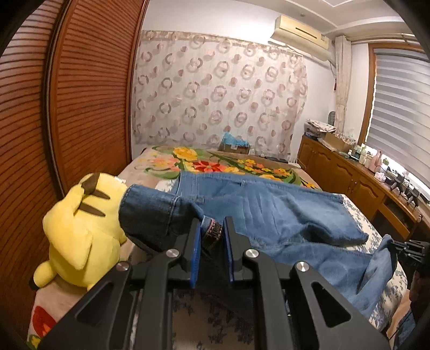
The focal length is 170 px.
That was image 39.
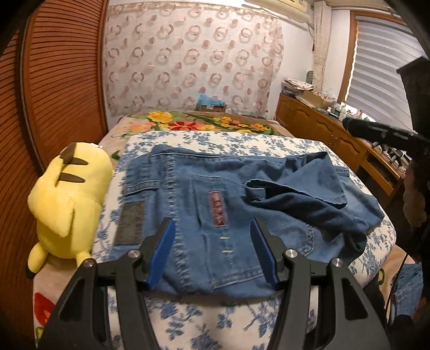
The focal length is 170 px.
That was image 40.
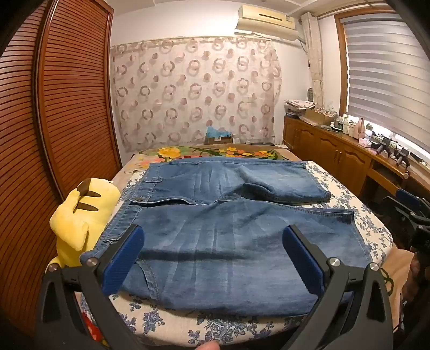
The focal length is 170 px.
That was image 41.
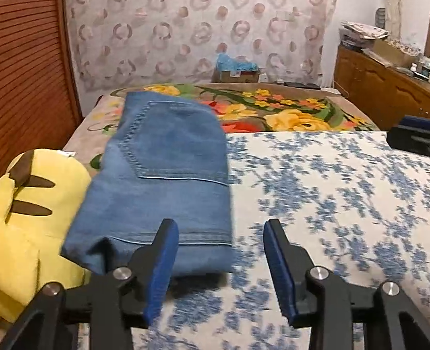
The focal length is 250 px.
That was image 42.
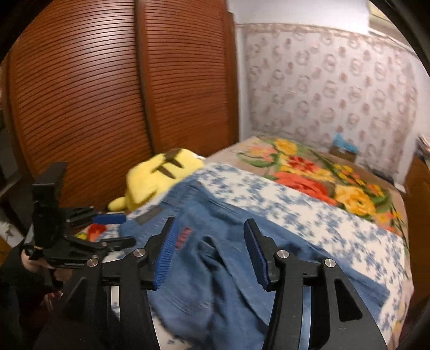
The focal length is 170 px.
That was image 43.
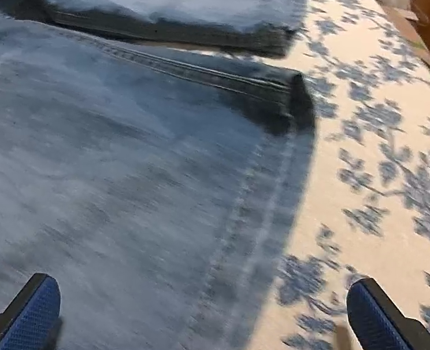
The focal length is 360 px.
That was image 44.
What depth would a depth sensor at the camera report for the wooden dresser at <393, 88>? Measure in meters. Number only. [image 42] 1.37
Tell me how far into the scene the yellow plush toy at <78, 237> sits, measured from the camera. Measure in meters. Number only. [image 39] 0.28
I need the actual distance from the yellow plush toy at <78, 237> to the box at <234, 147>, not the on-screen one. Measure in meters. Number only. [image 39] 1.84
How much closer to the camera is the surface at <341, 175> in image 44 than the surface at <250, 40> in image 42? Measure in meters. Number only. 1.68
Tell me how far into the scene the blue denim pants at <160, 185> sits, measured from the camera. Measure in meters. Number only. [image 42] 0.25
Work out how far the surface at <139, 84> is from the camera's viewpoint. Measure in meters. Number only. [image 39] 1.69
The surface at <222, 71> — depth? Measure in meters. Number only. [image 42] 1.87
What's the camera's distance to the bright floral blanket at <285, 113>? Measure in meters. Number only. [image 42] 1.15
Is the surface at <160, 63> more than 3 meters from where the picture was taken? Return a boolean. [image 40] False
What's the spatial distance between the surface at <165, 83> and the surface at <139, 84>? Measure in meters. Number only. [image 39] 0.36
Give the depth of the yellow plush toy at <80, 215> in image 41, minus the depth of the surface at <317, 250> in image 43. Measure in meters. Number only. 0.19
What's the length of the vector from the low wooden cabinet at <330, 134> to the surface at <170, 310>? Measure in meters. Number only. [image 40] 1.81
